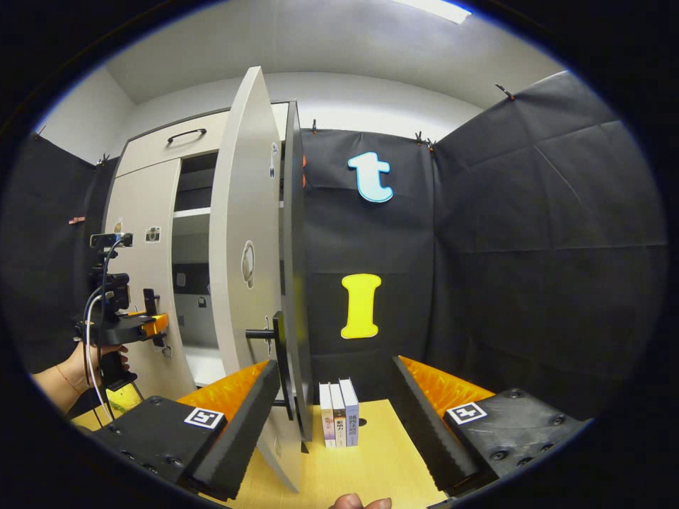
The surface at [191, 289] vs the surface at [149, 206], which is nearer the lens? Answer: The surface at [149, 206]
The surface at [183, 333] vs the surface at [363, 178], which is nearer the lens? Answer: The surface at [183, 333]
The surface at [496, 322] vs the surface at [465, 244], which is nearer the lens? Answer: The surface at [496, 322]
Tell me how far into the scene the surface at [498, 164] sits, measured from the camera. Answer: Around 23 inches
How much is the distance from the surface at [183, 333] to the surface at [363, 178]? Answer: Around 37 inches
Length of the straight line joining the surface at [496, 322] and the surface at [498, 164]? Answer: Around 24 inches
